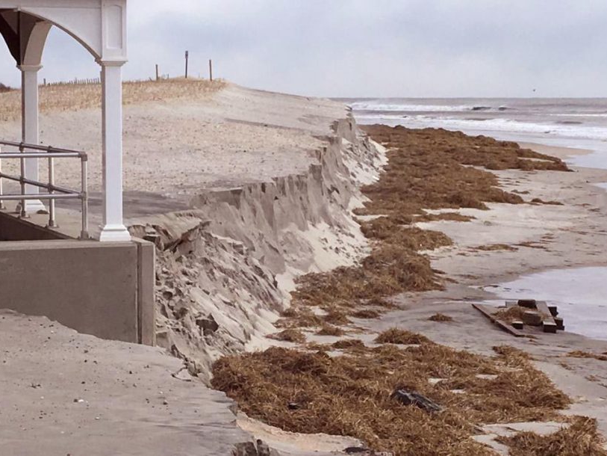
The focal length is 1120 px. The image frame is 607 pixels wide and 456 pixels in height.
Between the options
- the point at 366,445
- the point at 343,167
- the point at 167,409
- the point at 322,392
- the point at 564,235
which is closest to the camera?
the point at 167,409

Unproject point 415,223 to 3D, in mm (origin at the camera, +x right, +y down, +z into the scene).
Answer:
(2465, -90, 24569)

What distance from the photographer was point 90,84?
2244 inches

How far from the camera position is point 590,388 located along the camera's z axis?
11.9 meters

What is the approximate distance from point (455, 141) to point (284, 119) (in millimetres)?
13620

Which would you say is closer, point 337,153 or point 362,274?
point 362,274

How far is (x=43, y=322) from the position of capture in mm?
9704

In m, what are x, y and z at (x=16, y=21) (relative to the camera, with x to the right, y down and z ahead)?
(-3.25, -2.33, 12.64)

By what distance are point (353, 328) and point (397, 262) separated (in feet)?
14.1

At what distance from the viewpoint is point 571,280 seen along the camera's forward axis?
18.6 m

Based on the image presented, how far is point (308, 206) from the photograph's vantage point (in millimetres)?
20515

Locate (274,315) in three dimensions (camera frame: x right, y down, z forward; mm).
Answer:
(-388, 1168, 14861)

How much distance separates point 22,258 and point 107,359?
1.65 meters

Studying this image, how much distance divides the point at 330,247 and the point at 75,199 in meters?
5.04

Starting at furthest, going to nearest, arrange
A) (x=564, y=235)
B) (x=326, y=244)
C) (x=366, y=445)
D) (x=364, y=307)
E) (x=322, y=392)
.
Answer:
(x=564, y=235), (x=326, y=244), (x=364, y=307), (x=322, y=392), (x=366, y=445)

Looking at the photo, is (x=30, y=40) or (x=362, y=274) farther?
(x=362, y=274)

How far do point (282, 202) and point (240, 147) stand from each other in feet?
24.9

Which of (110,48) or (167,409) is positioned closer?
(167,409)

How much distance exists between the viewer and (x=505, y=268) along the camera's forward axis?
19.8m

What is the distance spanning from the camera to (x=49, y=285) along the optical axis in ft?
32.8

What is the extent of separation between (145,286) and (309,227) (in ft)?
32.3

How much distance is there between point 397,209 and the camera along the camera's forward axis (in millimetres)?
26039

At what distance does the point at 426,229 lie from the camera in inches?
921
